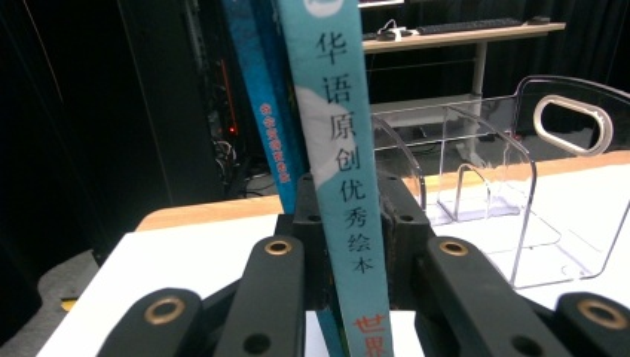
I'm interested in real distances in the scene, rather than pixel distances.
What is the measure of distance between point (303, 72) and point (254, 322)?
44 mm

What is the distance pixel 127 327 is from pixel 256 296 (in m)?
0.02

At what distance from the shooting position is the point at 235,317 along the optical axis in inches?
2.13

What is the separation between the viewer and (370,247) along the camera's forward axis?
0.246 feet

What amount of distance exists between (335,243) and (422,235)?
2.4 centimetres

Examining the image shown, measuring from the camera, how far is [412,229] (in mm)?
81

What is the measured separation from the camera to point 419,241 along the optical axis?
0.08 metres

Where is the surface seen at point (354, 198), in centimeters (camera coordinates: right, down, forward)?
(0.9, 0.4, 7.0)

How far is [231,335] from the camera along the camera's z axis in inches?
1.98

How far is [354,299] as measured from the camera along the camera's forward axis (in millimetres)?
80

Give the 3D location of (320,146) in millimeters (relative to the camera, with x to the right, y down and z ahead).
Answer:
(1, -6, 64)

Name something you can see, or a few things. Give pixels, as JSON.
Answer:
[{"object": "thinner blue book", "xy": [265, 95]}, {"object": "upright picture book", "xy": [338, 112]}, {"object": "clear acrylic organiser", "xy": [482, 171]}]

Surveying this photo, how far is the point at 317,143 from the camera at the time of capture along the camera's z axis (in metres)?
0.06

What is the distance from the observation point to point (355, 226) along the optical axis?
0.07 metres

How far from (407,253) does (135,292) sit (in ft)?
1.10
